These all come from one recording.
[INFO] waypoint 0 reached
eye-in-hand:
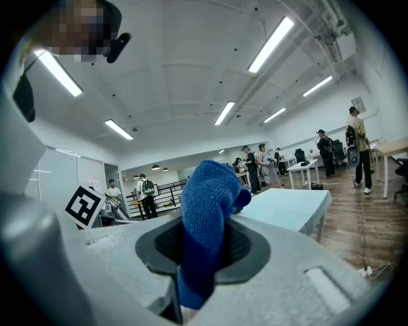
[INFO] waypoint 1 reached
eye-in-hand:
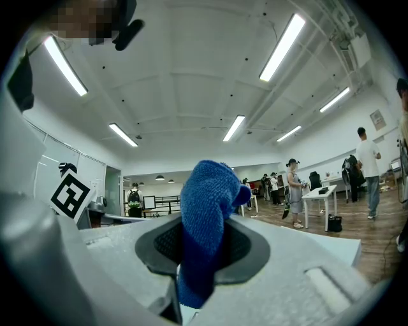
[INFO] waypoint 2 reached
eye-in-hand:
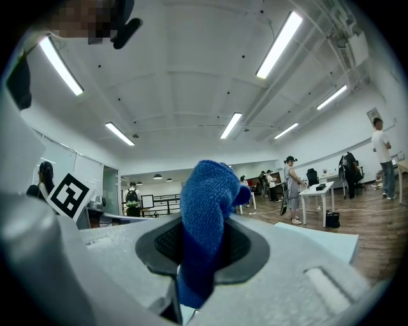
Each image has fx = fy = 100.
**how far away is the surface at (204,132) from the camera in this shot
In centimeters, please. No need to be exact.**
399

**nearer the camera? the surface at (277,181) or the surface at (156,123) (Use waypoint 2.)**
surface at (156,123)

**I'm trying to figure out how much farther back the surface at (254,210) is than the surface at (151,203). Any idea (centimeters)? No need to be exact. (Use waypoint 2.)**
61

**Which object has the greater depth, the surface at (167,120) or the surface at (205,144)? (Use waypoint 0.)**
surface at (205,144)

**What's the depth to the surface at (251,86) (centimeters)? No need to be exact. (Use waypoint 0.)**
238

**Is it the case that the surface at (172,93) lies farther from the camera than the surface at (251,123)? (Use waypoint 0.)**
no

